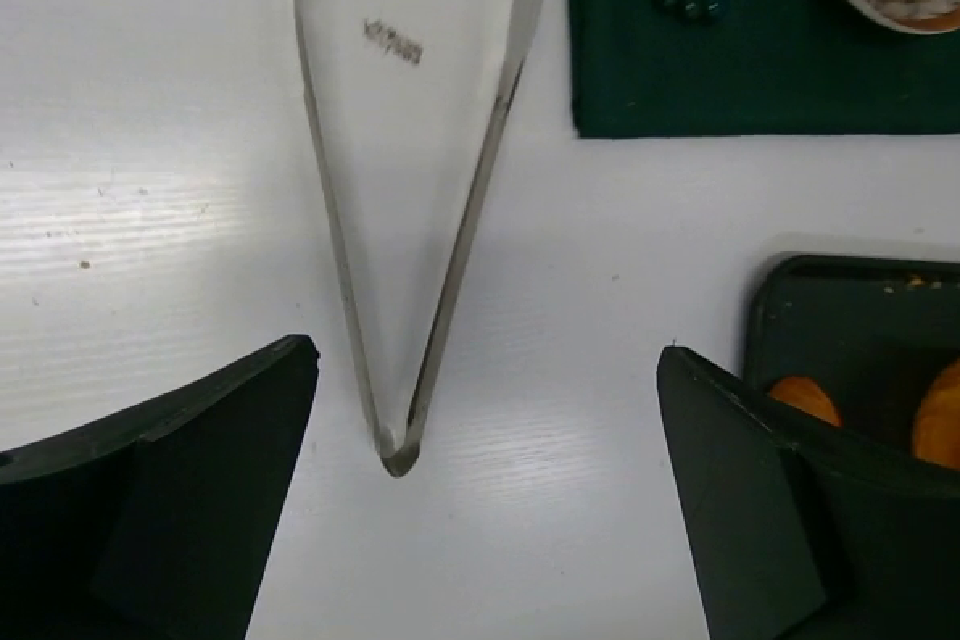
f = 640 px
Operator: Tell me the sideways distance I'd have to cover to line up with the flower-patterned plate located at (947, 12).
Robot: right: 0.284 meters
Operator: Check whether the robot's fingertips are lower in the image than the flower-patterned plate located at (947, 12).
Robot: yes
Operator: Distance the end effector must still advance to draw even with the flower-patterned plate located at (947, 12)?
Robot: 0.308 meters
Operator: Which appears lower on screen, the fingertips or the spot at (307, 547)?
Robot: the spot at (307, 547)
